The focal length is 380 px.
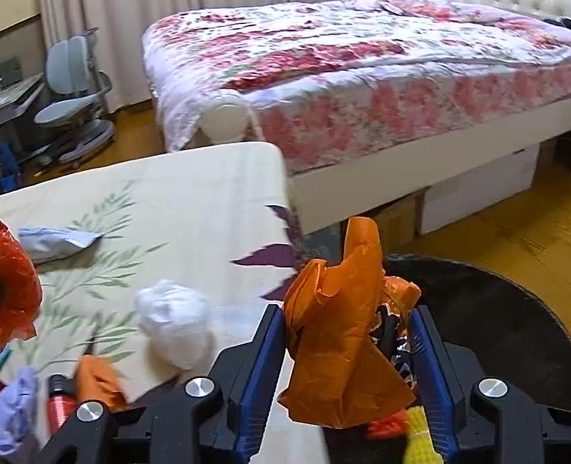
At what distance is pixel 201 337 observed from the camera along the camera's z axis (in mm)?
220

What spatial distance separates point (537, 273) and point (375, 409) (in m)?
1.189

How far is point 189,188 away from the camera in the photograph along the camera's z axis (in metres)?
0.398

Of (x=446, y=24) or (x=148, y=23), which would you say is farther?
(x=148, y=23)

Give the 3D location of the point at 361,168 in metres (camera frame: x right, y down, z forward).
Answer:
(0.182, -0.155, 0.896)

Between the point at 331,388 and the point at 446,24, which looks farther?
the point at 446,24

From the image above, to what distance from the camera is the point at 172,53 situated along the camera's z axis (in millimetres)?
1174

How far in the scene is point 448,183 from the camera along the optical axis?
1.133 metres

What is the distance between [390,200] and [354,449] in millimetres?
803

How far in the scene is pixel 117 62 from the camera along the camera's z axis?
2.499 m

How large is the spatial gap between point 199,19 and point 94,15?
1133mm

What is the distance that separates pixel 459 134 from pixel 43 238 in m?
1.030

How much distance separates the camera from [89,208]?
1.294 ft

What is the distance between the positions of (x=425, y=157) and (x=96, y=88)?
2251 mm

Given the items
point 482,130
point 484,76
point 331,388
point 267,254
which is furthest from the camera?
point 482,130

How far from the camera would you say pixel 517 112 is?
1.043 m

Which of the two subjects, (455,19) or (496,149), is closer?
(496,149)

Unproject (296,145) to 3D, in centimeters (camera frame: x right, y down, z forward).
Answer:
(2.2, -18.2, 78.5)

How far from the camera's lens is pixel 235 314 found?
257 millimetres

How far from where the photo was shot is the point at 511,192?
4.341ft

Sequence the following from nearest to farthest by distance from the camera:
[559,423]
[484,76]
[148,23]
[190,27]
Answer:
1. [559,423]
2. [484,76]
3. [190,27]
4. [148,23]

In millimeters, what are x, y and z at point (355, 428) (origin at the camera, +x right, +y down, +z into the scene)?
(59, 183, 315)

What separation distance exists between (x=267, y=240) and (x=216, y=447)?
0.255 meters
